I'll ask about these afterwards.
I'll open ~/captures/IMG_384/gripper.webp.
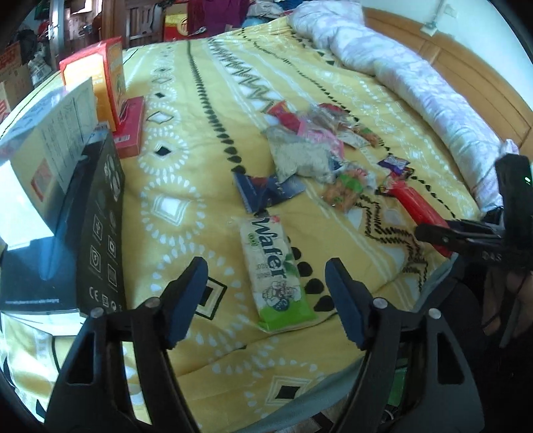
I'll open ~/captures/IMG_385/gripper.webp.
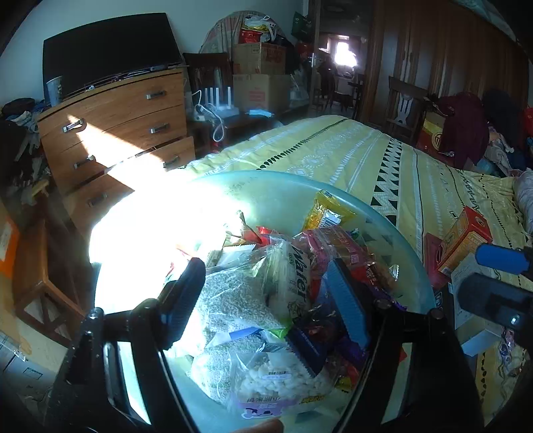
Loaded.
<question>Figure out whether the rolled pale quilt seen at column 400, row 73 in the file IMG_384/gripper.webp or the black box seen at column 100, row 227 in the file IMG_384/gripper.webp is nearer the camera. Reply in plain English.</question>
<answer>The black box is closest.</answer>
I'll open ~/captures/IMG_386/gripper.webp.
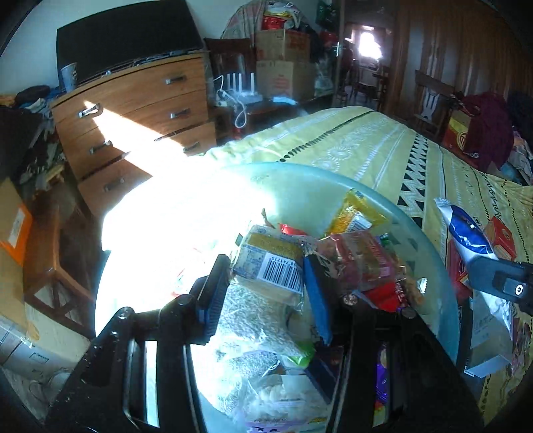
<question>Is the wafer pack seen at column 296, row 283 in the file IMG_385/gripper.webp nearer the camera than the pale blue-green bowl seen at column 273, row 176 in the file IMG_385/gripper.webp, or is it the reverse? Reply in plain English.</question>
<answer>It looks like the wafer pack is nearer.</answer>
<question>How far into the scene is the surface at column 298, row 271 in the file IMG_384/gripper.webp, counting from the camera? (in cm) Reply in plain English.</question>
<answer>Looks like 16.9 centimeters.</answer>
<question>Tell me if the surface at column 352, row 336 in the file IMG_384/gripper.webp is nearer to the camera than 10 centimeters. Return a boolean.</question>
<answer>true</answer>
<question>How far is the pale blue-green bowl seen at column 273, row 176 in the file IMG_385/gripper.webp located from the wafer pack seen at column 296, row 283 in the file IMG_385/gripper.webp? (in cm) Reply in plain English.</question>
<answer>Approximately 18.5 centimeters.</answer>
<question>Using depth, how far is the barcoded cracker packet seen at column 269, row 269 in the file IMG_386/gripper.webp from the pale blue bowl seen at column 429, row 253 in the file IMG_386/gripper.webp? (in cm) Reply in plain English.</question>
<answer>I'd say 21.1 centimeters.</answer>
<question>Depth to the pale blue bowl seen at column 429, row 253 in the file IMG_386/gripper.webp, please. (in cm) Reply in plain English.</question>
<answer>The camera is 18.1 centimeters from the pale blue bowl seen at column 429, row 253 in the file IMG_386/gripper.webp.</answer>
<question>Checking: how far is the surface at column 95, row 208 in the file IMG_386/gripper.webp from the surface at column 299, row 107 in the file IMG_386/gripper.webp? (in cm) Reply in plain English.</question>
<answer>Straight line: 150.2 centimeters.</answer>
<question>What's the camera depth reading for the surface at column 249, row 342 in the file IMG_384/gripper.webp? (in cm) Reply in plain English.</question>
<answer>Its depth is about 13.6 centimeters.</answer>
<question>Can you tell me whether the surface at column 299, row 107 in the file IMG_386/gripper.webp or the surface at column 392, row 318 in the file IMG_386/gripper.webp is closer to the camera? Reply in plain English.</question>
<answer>The surface at column 392, row 318 in the file IMG_386/gripper.webp sits closer.</answer>
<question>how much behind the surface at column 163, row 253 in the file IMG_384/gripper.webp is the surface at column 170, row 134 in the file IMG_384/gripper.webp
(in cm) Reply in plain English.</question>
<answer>It's 10.1 centimeters deeper.</answer>
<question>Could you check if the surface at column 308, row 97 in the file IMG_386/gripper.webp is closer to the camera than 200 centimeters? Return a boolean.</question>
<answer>true</answer>
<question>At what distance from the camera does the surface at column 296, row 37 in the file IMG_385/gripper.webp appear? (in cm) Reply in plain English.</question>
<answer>Estimated at 186.2 centimeters.</answer>
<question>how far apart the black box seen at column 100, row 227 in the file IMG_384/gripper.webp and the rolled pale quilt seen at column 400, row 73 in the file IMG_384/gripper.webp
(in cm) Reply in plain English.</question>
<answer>approx 77.3 centimeters</answer>
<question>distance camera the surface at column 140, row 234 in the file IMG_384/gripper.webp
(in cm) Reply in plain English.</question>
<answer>17.1 centimeters, roughly.</answer>
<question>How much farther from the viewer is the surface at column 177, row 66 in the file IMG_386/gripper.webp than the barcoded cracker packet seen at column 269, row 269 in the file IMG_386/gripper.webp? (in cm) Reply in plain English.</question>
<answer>Approximately 61.7 centimeters.</answer>
